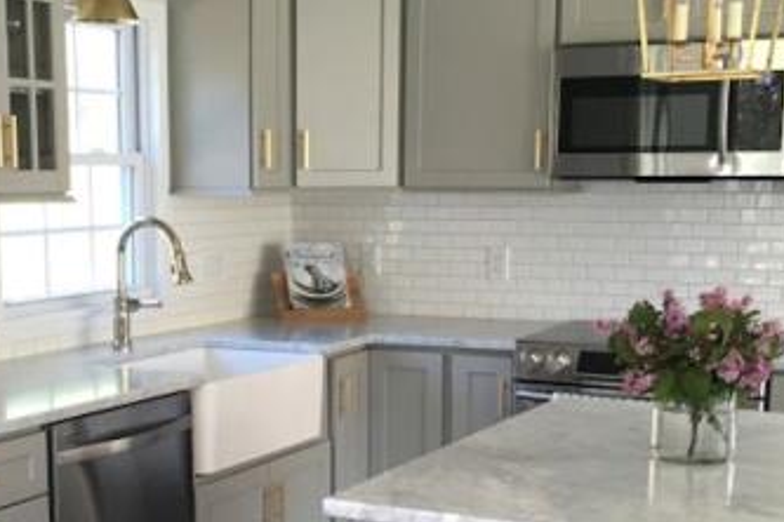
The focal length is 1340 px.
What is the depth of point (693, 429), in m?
2.668
